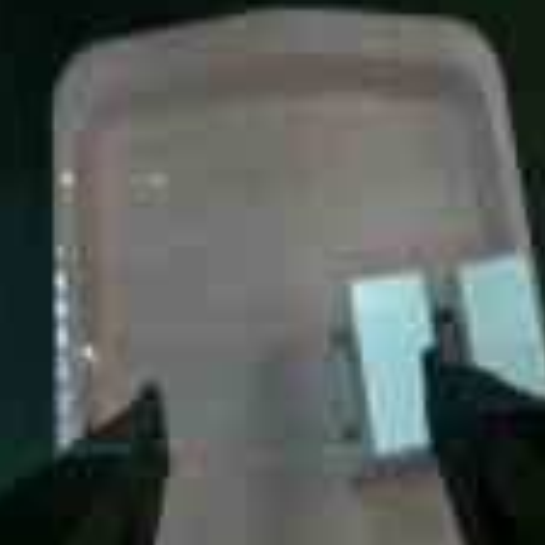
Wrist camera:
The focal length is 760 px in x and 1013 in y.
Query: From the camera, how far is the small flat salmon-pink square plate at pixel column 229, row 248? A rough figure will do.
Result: Roughly 0.23 m.
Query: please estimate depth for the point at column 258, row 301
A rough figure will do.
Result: 0.23 m or so.
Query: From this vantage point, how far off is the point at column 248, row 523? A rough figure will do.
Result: That's 0.21 m.
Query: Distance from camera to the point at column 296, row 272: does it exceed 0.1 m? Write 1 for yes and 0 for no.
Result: 1
